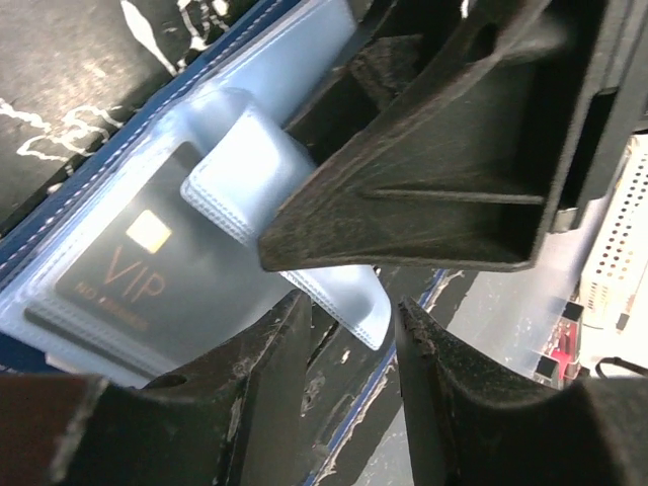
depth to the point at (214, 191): 4.5in.
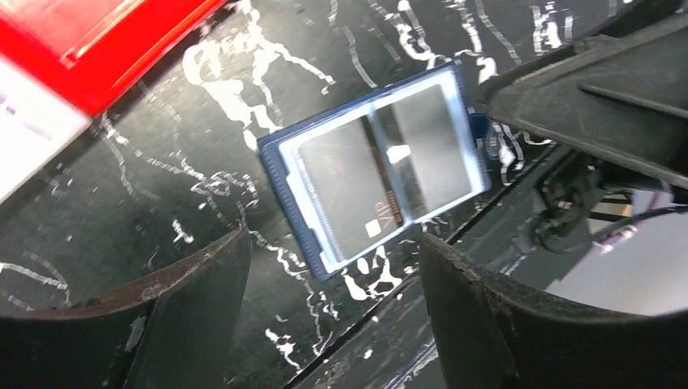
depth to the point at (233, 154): 8.4in.
